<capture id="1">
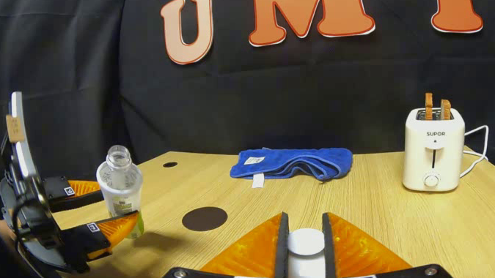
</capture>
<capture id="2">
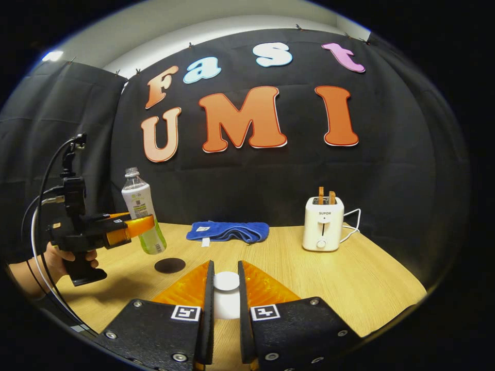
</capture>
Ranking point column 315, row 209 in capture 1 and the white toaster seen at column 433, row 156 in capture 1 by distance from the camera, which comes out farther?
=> Point column 315, row 209 in capture 1
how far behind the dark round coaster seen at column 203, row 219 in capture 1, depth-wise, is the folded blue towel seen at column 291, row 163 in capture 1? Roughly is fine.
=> 155mm
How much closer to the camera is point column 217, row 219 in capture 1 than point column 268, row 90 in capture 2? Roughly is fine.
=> 143mm
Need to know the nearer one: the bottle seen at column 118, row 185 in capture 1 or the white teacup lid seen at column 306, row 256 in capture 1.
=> The white teacup lid
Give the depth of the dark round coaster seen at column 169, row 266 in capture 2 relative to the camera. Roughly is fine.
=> 395mm
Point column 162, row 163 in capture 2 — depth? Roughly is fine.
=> 790mm
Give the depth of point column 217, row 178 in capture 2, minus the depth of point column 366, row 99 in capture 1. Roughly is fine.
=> 180mm
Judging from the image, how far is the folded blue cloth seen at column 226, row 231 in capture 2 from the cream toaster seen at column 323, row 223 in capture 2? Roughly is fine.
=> 359mm
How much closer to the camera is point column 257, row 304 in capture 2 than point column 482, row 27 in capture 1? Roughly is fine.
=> 196mm
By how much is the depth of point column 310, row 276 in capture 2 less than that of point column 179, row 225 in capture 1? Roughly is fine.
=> 124mm
